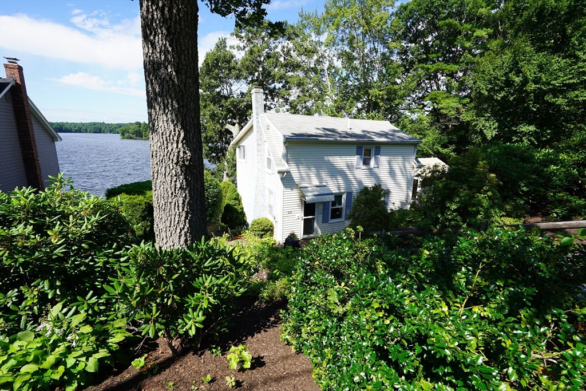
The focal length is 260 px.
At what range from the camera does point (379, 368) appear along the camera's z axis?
2369 mm

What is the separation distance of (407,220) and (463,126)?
18982mm

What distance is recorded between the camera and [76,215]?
3.67m

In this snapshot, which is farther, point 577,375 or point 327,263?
point 327,263

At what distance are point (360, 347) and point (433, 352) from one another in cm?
72

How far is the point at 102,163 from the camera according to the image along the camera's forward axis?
1398 inches

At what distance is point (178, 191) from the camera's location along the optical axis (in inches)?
153

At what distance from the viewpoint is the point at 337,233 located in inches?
169

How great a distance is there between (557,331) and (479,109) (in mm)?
19881

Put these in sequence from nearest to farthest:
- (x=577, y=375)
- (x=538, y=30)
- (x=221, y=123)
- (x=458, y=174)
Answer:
(x=577, y=375) → (x=458, y=174) → (x=538, y=30) → (x=221, y=123)

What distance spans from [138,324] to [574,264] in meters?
5.14

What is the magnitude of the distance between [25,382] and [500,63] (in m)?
22.0

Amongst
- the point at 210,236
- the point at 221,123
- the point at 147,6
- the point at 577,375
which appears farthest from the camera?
the point at 221,123

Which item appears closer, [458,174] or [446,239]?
[446,239]

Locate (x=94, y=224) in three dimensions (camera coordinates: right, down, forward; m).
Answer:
(-2.75, 0.40, 3.63)

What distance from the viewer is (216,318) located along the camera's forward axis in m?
3.72

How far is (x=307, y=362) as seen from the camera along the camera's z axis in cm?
342

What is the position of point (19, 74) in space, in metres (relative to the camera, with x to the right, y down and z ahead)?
(-12.00, -5.30, 11.50)

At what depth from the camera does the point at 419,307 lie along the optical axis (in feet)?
7.74

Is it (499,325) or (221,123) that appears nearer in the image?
(499,325)

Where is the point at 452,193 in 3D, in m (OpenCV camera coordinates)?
(4.90, -0.05, 8.05)

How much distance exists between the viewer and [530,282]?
2.78 metres

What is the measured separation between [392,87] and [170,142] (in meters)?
23.3
